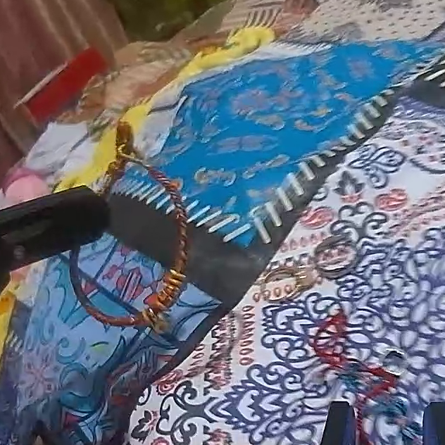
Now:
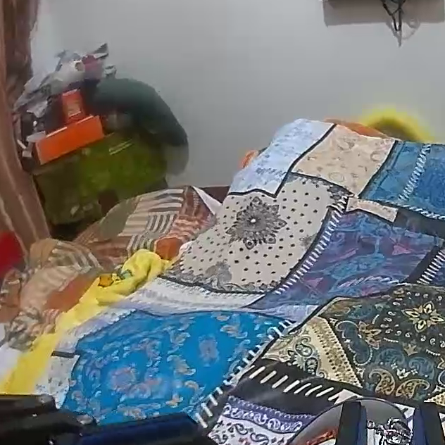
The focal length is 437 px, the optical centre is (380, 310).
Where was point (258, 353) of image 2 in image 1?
[431, 62]
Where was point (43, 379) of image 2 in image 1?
[135, 140]
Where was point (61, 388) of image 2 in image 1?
[160, 138]
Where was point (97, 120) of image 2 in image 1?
out of view
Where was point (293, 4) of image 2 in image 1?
out of view
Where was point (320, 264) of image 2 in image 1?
out of view
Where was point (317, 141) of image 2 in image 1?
out of view
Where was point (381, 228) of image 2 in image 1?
out of view
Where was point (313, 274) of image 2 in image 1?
out of view
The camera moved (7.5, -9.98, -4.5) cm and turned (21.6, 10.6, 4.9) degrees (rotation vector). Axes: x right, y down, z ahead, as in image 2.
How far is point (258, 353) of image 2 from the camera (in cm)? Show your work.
Match in image 1: (431, 62)
Lens distortion: too large to triangulate
Depth by eye ≈ 36.5 cm
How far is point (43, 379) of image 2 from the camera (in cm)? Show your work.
Match in image 1: (135, 140)
Lens distortion: too large to triangulate
Depth by eye ≈ 42.6 cm
